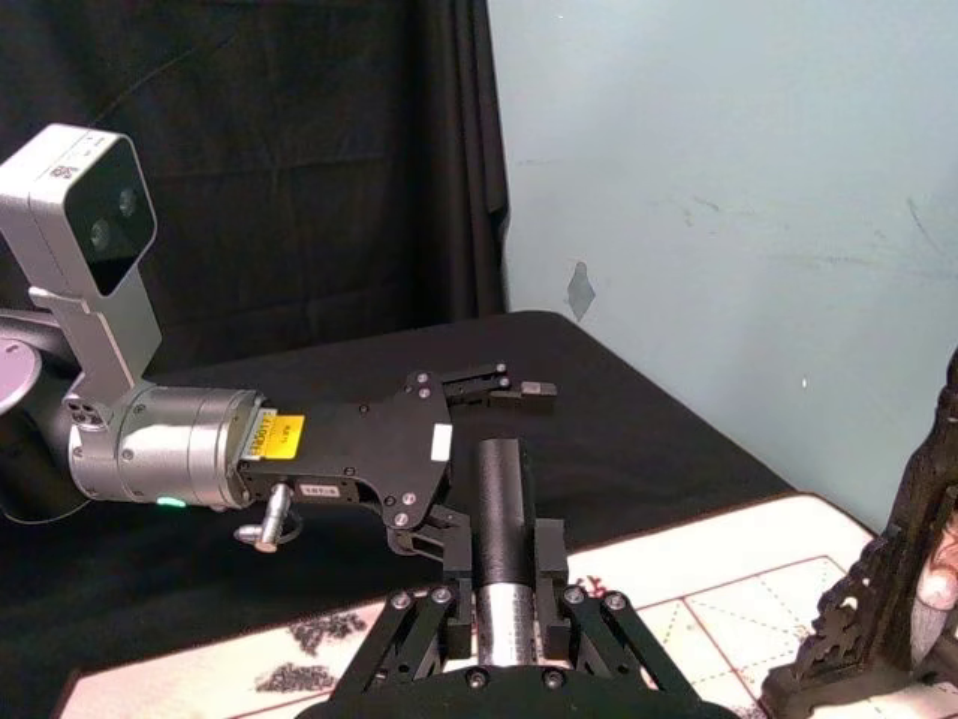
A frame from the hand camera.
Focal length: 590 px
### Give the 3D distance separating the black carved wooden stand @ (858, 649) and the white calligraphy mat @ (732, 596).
8.0 cm

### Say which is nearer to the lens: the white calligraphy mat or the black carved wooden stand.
The black carved wooden stand

